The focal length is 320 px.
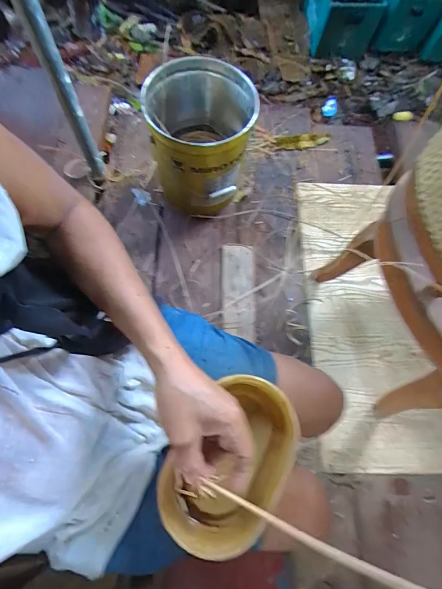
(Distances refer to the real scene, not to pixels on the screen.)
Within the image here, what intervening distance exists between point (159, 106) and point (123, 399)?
0.877 metres

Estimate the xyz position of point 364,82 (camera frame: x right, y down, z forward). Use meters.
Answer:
(0.755, -1.115, 1.668)

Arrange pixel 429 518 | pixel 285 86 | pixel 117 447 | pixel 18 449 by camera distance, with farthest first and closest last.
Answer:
pixel 285 86, pixel 429 518, pixel 117 447, pixel 18 449

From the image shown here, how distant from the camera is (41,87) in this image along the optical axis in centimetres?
114.6

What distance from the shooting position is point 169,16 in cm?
164.4

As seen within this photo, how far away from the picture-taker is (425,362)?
3.098ft

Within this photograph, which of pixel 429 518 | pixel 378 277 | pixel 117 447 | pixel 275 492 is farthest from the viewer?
pixel 378 277

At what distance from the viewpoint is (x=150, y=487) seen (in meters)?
0.410

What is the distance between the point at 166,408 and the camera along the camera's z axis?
0.962 ft

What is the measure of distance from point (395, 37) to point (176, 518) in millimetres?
2274

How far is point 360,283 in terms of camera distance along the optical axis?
1.027m

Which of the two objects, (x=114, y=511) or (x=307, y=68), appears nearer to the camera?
(x=114, y=511)

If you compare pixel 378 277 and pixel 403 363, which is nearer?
pixel 403 363

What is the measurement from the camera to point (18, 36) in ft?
4.869

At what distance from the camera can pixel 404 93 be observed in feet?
5.509

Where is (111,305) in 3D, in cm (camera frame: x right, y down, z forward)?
(-11.6, 1.2, 33.8)

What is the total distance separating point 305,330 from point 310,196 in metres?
0.507

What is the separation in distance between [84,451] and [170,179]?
780 millimetres

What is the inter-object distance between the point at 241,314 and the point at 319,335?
0.243 meters

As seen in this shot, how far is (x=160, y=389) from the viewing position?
0.298 meters

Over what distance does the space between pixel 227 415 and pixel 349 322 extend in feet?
2.549

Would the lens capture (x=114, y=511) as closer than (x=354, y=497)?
Yes

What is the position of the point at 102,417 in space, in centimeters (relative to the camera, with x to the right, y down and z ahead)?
(-13.8, 14.2, 36.8)
